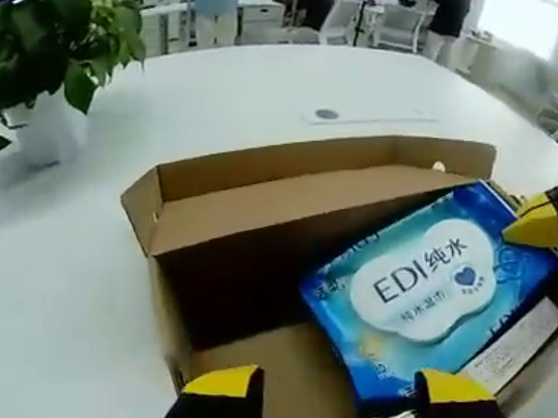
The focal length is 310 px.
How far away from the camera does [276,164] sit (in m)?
0.337

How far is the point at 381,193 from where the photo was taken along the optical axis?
228mm

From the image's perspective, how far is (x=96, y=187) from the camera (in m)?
0.362

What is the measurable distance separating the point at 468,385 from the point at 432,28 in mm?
3616

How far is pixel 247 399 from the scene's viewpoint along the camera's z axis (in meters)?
0.083

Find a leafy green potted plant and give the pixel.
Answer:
(42, 48)

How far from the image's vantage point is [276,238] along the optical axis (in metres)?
0.196

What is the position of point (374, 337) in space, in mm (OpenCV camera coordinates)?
(56, 78, 168)

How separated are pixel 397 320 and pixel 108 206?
33.6 cm

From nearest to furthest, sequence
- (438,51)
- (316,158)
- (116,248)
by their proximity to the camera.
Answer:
1. (116,248)
2. (316,158)
3. (438,51)

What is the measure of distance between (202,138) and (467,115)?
1.923 feet

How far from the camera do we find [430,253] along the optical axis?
0.191m

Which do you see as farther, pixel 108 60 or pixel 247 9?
pixel 247 9

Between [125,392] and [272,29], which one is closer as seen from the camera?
[125,392]

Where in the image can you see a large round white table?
[6, 288]

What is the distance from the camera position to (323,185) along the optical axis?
29.1cm

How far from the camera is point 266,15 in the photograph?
2481mm

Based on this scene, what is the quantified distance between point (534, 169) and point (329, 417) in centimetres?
59.0

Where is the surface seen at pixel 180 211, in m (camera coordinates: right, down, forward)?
(-0.087, 0.001, 0.262)
